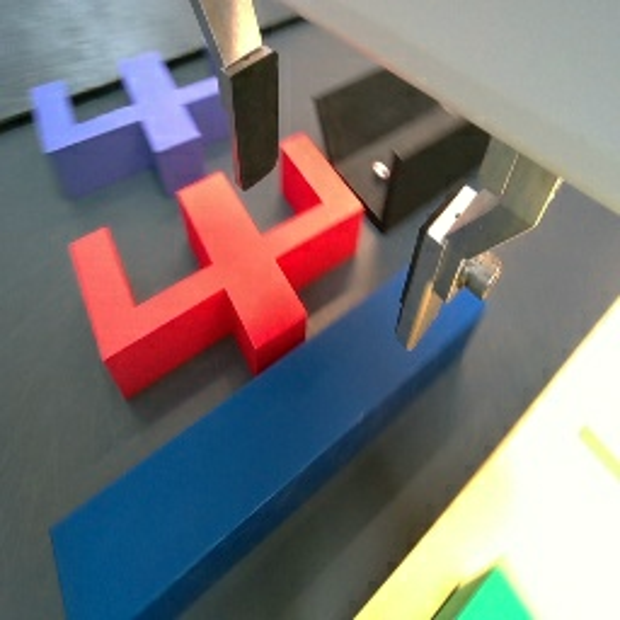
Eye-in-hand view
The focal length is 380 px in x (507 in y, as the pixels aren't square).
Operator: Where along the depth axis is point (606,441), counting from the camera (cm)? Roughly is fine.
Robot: 14 cm
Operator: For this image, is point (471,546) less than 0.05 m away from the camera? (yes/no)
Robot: no
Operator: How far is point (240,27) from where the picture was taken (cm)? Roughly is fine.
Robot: 15 cm
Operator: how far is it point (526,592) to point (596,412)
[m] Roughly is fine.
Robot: 0.06 m
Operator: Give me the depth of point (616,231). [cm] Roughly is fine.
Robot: 27 cm
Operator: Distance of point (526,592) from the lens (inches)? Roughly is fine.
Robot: 5 in
